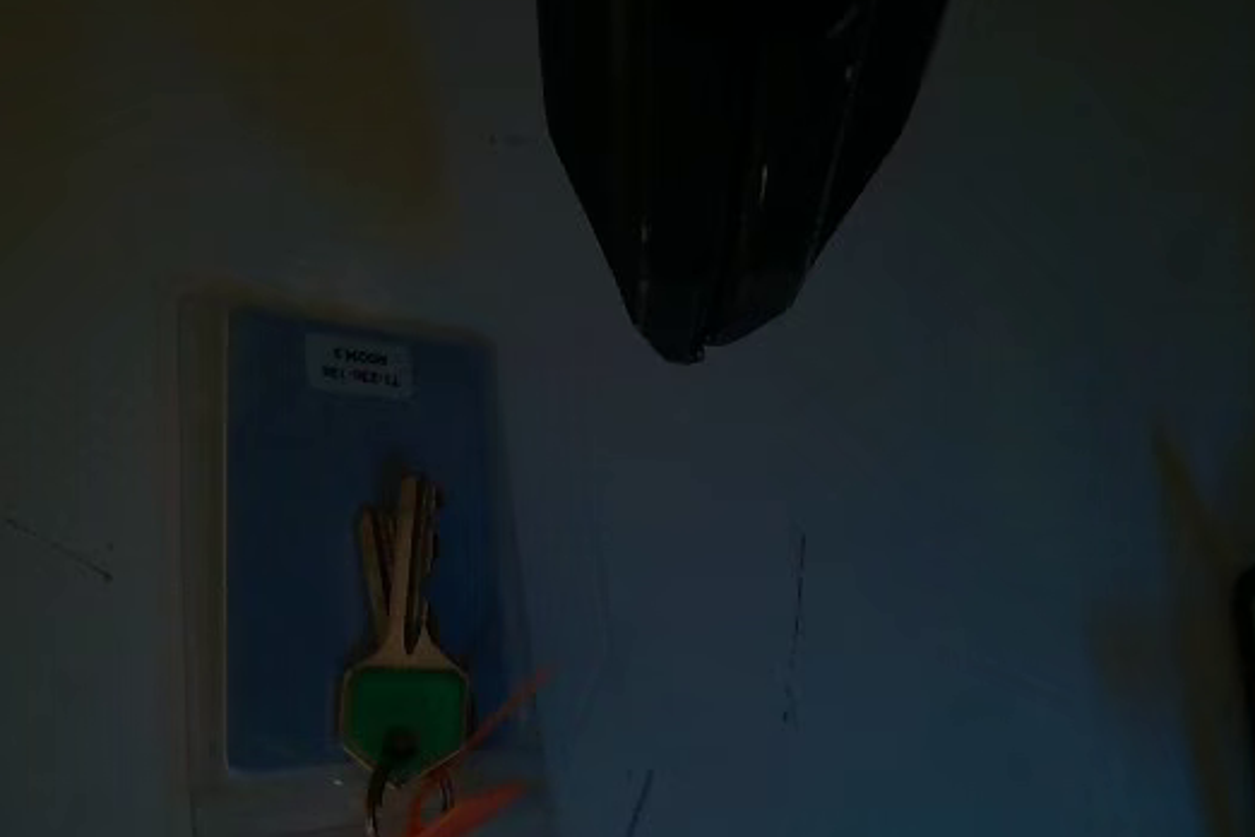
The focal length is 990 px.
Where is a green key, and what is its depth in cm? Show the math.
Location: (407, 691)
Edges: (403, 482), (403, 782)
Size in pixels = 782 - 482 = 300 px
True size ≈ 5.3 cm
Distance = focal length * true size / size in pixels = 990 * 5.3 / 300 = 17.5 cm
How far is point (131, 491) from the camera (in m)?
0.163
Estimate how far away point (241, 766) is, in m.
0.158
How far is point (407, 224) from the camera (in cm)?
19.7
